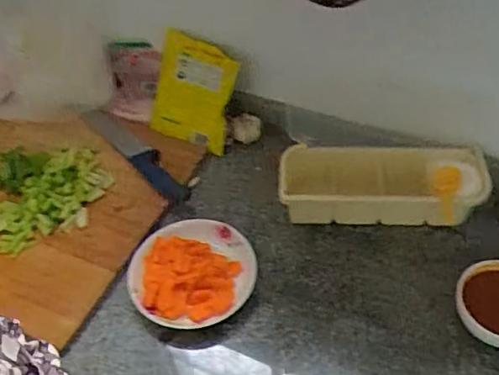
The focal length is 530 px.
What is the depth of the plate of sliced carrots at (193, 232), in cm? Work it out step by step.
Edges: (126, 273), (257, 273)
Physical size: about 18.4 cm
Apparent size = 257 - 126 = 131 px
Depth = focal length * physical size / apparent size = 530 * 18.4 / 131 = 74.4 cm
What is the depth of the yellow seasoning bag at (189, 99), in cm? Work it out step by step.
Edges: (203, 40), (185, 140)
Physical size: about 17.1 cm
Apparent size = sqrt((203 - 185)^2 + (140 - 40)^2) = 102 px
Depth = focal length * physical size / apparent size = 530 * 17.1 / 102 = 88.9 cm
